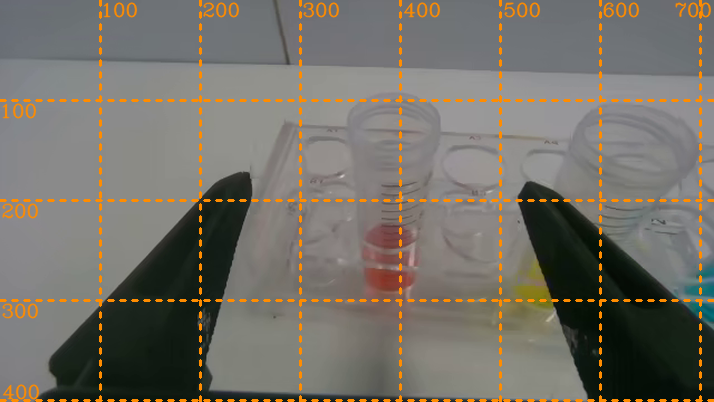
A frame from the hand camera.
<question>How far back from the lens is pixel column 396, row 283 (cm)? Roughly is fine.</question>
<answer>20 cm</answer>
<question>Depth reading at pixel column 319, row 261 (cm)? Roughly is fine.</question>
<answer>22 cm</answer>
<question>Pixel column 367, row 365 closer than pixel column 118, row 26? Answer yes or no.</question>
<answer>yes</answer>
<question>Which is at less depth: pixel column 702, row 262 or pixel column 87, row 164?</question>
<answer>pixel column 702, row 262</answer>
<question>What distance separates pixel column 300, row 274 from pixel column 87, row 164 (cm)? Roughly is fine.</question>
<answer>21 cm</answer>
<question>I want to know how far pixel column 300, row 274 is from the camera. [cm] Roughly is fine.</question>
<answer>22 cm</answer>
